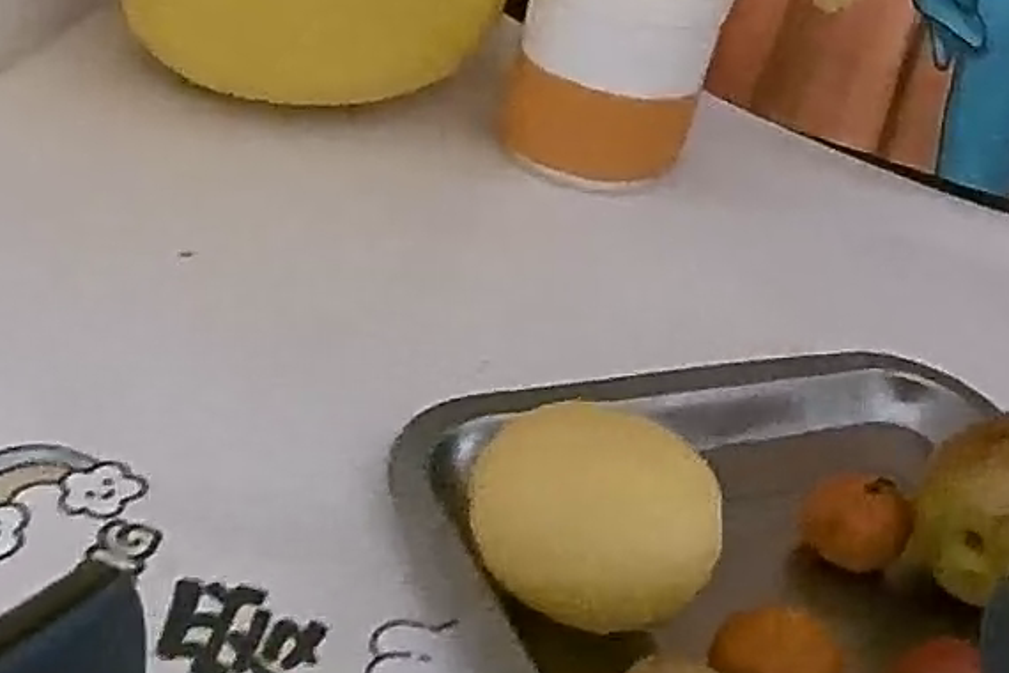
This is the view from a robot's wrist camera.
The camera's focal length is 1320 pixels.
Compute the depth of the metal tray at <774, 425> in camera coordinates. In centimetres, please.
40.3
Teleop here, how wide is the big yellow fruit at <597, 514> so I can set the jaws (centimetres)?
6.0
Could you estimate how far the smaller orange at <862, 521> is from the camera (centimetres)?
34.3
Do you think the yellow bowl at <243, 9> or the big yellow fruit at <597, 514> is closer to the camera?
big yellow fruit
